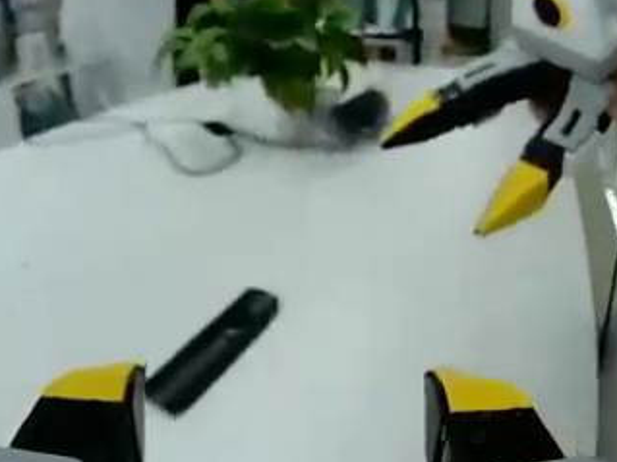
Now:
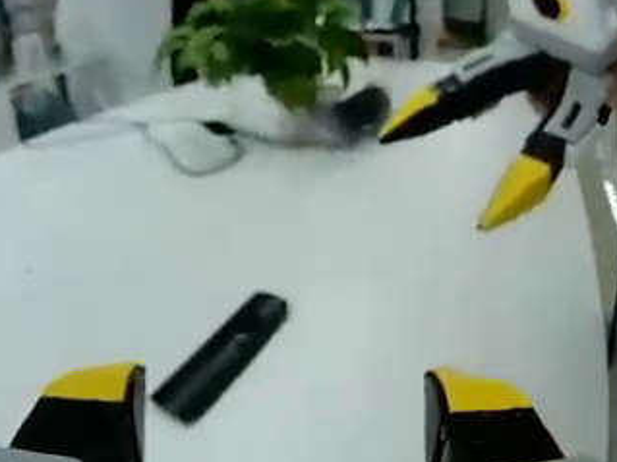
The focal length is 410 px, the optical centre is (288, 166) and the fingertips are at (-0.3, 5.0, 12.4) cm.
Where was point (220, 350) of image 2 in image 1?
[210, 344]
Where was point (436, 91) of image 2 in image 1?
[437, 98]
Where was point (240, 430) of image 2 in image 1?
[234, 425]
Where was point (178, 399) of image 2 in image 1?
[166, 391]
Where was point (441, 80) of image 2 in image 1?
[443, 87]
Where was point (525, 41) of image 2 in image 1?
[526, 49]
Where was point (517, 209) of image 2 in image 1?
[515, 215]
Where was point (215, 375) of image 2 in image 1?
[205, 369]
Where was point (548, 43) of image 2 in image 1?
[549, 51]
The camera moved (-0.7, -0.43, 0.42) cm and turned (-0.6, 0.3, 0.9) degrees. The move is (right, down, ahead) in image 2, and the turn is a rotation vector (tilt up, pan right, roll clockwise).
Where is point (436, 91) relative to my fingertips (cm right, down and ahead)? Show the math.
In image 1: (437, 98)
Lens distortion: too large to triangulate
Depth: about 25.9 cm
Right of the camera: about 9.9 cm
Down from the camera: about -5.0 cm
Offset = (right, down, depth) - fingertips = (9.9, -5.0, 25.9) - (-0.3, 5.0, 12.4) = (10.2, -10.0, 13.5) cm
Between the fingers? no
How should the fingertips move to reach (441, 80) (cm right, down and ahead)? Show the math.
In image 1: (443, 87)
Lens distortion: too large to triangulate
Depth: about 26.3 cm
Right of the camera: about 10.5 cm
Down from the camera: about -5.9 cm
Offset = (right, down, depth) - fingertips = (10.5, -5.9, 26.3) - (-0.3, 5.0, 12.4) = (10.8, -10.9, 13.9) cm
Between the fingers? no
